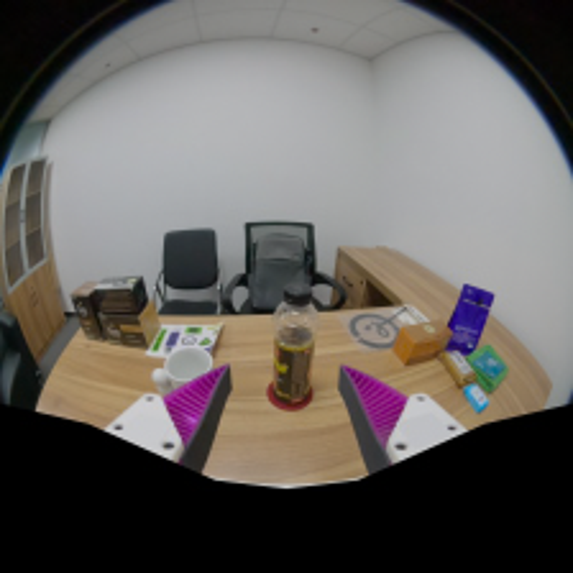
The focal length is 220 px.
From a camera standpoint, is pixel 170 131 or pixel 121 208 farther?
pixel 121 208

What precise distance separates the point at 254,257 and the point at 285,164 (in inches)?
30.44

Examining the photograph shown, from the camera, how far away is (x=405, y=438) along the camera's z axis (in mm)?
60

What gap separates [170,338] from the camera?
51.8 cm

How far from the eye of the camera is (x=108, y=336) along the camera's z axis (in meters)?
0.438

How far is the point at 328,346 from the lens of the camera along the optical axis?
0.542m

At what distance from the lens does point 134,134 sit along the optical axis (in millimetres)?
1080

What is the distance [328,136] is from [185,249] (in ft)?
4.359

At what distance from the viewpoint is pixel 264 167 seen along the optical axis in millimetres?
1441

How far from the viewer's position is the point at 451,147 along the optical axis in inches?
30.35

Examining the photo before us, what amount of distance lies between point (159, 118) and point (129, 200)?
69.3 centimetres

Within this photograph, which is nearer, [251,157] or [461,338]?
[461,338]

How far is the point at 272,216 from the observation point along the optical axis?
160.5cm

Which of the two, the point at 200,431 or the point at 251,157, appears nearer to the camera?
the point at 200,431

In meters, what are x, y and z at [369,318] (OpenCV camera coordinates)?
(0.256, 0.104, 0.665)

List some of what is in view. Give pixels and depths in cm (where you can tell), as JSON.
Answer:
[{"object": "white cup", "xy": [188, 367], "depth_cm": 37.8}, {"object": "green packet", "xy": [487, 369]}, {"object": "dark box", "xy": [111, 310], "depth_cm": 41.0}, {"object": "round plate", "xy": [379, 328], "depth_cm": 61.2}, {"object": "clear bottle", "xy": [292, 356]}, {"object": "wooden table", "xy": [287, 441], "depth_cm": 30.4}]

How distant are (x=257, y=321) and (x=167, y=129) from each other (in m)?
1.580

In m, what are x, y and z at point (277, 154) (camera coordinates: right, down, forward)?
(-0.075, -0.940, 1.414)
